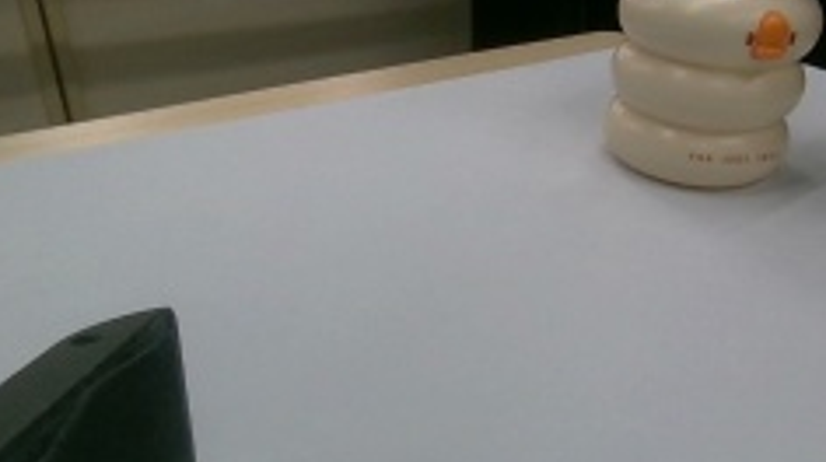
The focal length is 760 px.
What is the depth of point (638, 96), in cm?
39.5
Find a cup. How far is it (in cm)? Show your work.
Position in the image: (705, 64)
Edge pixels: (612, 66), (804, 88)
Apparent size = sqrt((804 - 612)**2 + (88 - 66)**2) = 193 px
True size ~ 9.7 cm
Distance = focal length * true size / apparent size = 760 * 9.7 / 193 = 38.2 cm
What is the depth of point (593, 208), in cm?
37.9
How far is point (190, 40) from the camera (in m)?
1.491
